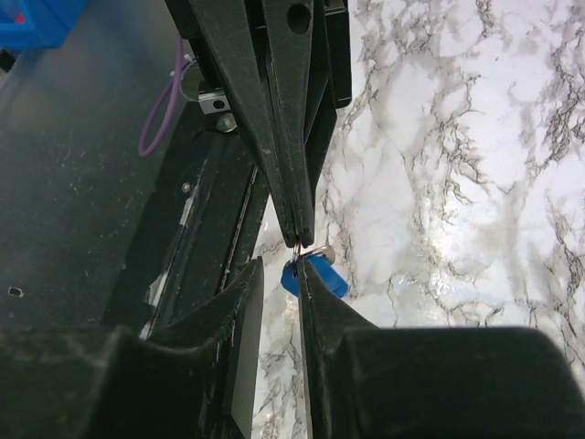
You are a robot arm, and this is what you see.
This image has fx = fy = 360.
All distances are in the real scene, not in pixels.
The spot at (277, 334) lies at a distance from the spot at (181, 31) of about 28.1 centimeters.
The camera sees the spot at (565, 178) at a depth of 35.4 centimeters.
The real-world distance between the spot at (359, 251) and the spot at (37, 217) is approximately 42.9 centimeters.
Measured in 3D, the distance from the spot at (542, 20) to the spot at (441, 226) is 30.6 centimeters.
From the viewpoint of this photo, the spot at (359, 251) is 36.9 centimeters away.
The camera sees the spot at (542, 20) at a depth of 43.7 centimeters.
